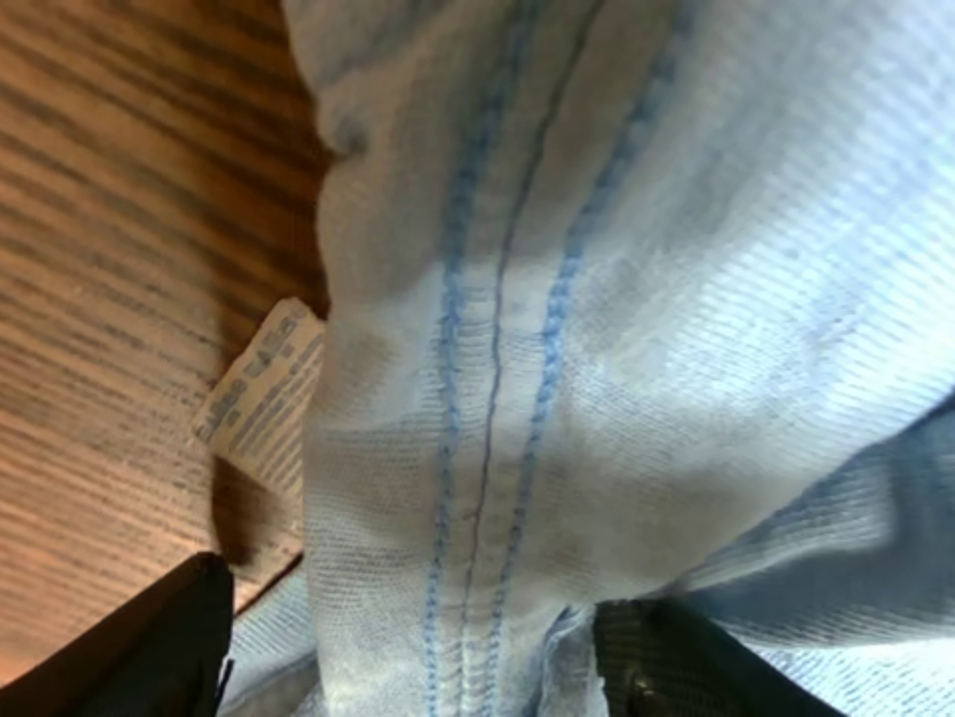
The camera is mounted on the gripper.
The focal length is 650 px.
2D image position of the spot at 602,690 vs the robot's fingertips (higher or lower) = lower
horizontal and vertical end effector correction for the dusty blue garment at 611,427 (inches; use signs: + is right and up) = (0.8, 1.4)
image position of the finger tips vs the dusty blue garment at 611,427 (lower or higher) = lower
